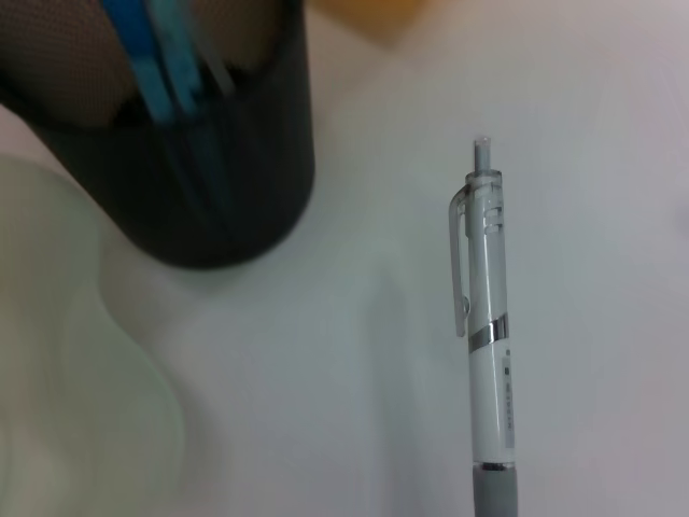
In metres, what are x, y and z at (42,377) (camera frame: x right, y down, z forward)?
(-0.098, 0.039, 0.221)

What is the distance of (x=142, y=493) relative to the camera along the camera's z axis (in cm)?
20.1

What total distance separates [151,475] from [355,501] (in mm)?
66

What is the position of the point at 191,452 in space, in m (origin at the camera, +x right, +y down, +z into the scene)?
(-0.049, 0.064, 0.222)

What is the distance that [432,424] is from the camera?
0.736ft

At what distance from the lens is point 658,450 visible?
0.728 feet

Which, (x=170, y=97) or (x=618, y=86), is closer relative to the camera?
(x=170, y=97)

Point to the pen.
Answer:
(487, 345)

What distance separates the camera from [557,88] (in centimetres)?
25.9

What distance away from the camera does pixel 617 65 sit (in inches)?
10.29

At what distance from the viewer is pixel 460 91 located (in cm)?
25.9

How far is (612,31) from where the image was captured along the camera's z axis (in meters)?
0.265

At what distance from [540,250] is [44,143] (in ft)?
0.551

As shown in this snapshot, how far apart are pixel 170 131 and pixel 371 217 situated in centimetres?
11.0

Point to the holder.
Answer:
(173, 141)

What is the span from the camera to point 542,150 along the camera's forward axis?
0.252 m

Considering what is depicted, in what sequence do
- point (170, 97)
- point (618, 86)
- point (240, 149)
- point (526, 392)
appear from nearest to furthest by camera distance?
point (240, 149) → point (170, 97) → point (526, 392) → point (618, 86)

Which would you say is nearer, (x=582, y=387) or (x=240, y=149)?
(x=240, y=149)

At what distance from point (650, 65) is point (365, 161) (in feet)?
0.393
